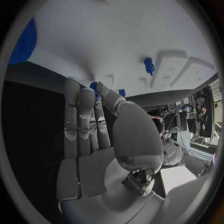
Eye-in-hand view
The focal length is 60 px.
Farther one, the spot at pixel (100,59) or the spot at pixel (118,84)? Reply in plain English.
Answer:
As for the spot at pixel (100,59) and the spot at pixel (118,84), the farther away is the spot at pixel (118,84).
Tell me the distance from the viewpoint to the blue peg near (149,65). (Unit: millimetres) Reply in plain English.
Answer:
Seen from the camera, the blue peg near (149,65) lies at a depth of 73 mm.
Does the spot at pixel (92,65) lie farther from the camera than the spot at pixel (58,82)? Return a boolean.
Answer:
False
